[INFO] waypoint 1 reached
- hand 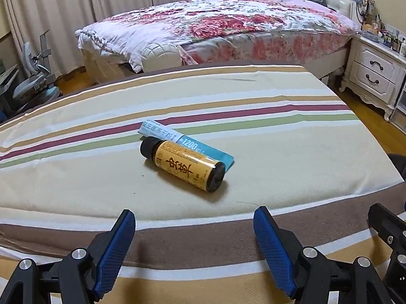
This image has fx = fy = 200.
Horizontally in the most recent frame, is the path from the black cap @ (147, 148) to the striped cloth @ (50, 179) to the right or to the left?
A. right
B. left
B.
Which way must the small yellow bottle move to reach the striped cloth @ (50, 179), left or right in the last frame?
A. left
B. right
A.
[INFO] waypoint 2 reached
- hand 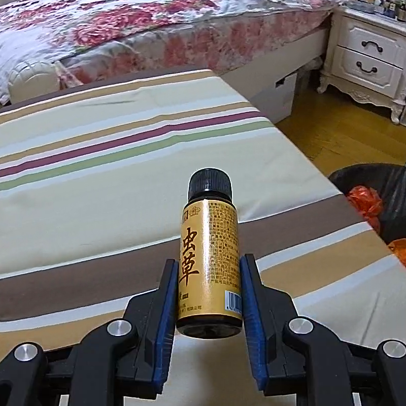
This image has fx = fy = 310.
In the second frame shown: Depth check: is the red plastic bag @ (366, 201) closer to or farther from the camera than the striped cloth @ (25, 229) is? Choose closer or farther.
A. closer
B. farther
B.
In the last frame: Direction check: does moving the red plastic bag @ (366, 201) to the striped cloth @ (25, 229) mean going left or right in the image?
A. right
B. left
B.
